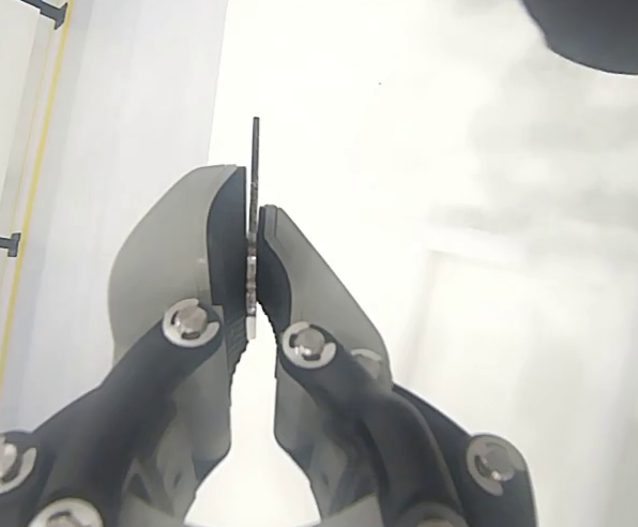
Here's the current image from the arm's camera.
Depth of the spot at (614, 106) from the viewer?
approximately 36.1 cm
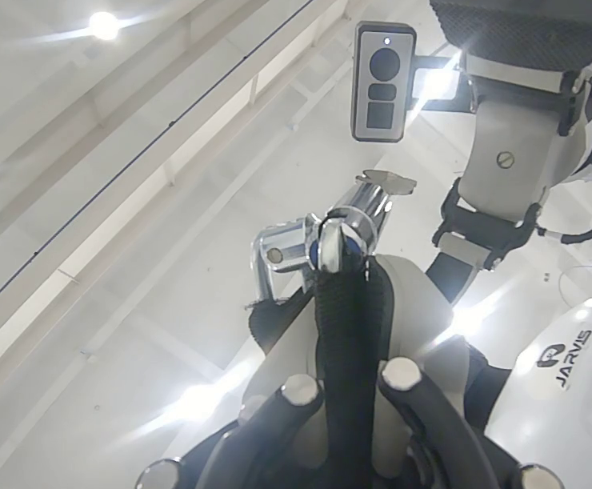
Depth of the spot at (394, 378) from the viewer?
approximately 7.9 cm
